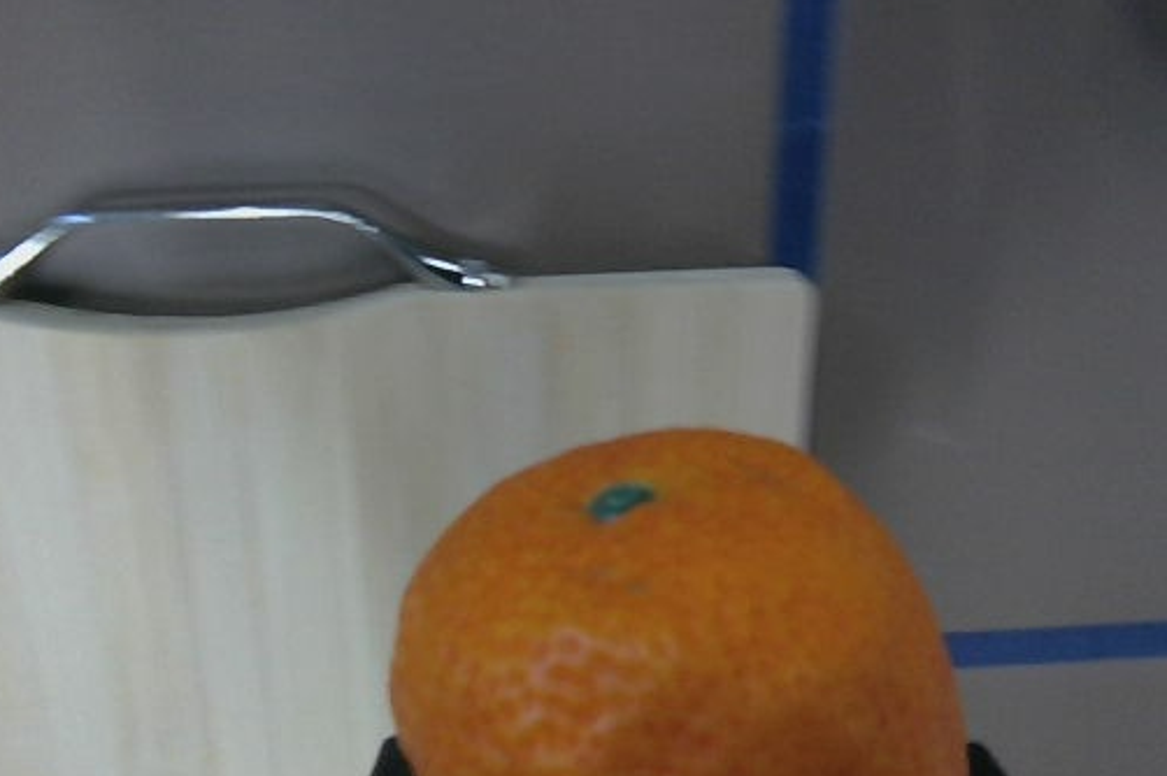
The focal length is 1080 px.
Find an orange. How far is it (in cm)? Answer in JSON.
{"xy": [679, 712], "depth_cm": 12.1}
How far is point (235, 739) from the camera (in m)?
0.245
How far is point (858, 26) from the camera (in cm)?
20.6
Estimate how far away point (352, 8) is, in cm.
20.4
